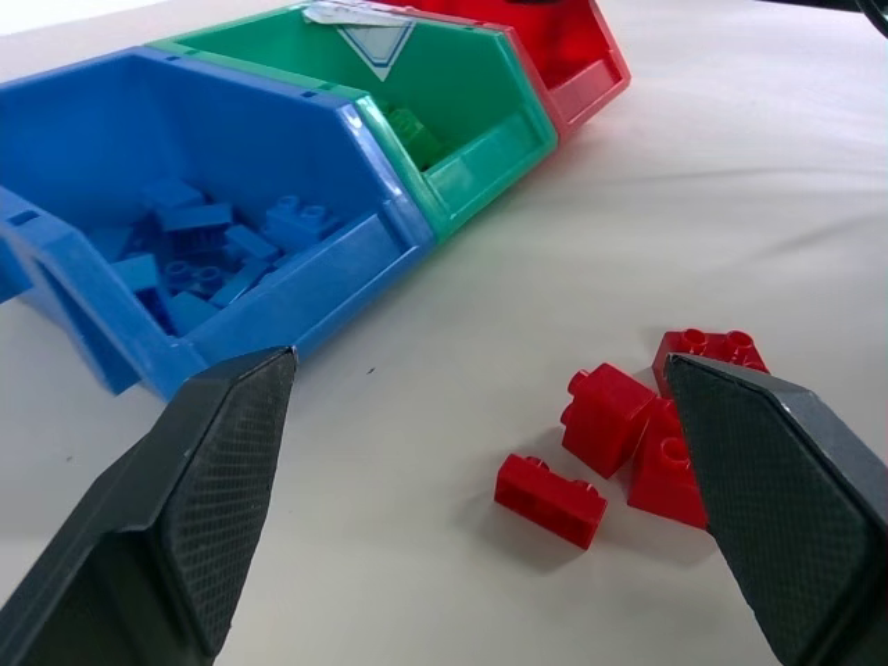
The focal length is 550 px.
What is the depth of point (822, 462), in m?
0.06
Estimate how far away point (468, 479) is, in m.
0.18
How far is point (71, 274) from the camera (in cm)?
15.7
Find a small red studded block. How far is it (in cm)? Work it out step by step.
Position in the image: (565, 507)
Endpoints: (498, 472), (599, 522)
Apparent span = √((599 − 498)² + (522 − 472)²) = 113 px
Actual span ≈ 3.2 cm
Depth = focal length × actual span ÷ apparent span = 550 × 3.2 ÷ 113 = 15.6 cm
